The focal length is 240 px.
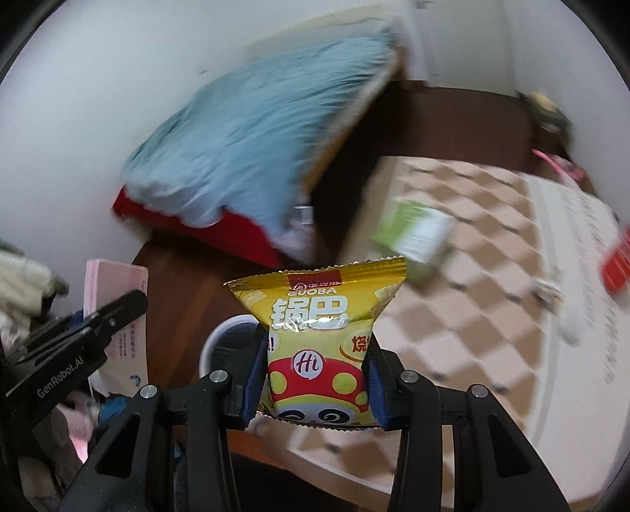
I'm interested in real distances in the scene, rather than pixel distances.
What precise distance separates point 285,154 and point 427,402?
527mm

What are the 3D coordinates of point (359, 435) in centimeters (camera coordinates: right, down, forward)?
(5.2, 18.9, 22.4)

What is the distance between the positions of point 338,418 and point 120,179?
6.406 feet

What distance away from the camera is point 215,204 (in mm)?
564

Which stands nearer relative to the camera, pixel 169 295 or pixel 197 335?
pixel 197 335

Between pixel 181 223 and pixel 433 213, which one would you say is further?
pixel 181 223

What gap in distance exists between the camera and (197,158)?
1.961 ft

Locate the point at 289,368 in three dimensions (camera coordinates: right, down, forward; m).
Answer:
(-0.009, 0.041, 0.093)

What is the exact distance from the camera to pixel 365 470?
0.20 m

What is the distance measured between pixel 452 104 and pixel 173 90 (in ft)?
7.45

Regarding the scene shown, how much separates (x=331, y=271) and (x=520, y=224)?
0.37 meters

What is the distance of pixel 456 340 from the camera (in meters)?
0.24

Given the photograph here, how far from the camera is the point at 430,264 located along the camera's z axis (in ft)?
0.89

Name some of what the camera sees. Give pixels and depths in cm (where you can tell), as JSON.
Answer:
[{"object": "yellow snack bag", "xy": [317, 335], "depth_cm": 9.5}, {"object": "box", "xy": [118, 283]}]

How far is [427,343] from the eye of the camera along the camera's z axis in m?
0.26

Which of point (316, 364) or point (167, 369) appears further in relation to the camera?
point (167, 369)

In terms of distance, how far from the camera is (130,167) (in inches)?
43.84

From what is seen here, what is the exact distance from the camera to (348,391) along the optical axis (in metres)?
0.09
